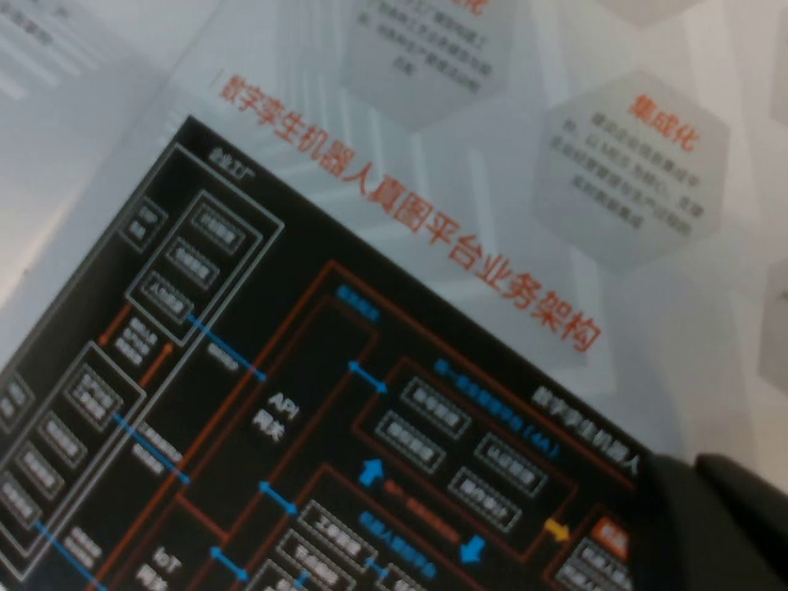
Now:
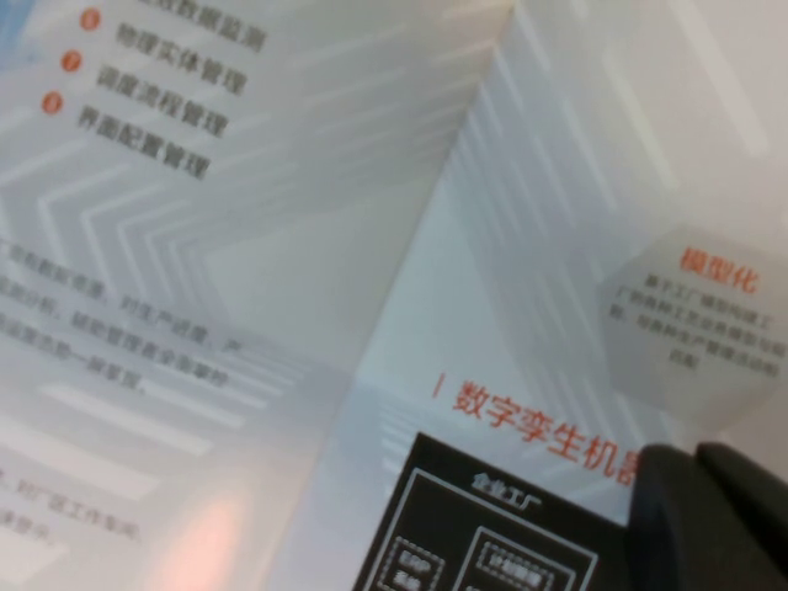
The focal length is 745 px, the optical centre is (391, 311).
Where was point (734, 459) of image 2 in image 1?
on the gripper
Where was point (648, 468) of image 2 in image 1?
on the gripper
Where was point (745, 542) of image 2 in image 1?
on the gripper
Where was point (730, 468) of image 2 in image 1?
on the gripper
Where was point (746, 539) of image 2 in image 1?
on the gripper
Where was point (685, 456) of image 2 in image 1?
on the gripper
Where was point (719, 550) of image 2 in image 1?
on the gripper
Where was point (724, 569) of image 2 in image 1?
on the gripper
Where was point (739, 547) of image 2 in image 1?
on the gripper
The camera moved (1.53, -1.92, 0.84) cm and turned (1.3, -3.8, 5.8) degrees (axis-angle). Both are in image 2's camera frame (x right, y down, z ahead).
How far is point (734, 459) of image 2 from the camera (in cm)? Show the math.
In image 1: it moves with the camera, so can't triangulate
Estimated depth: about 11.4 cm
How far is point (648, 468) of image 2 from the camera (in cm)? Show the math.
In image 1: it moves with the camera, so can't triangulate
Estimated depth: about 11.2 cm
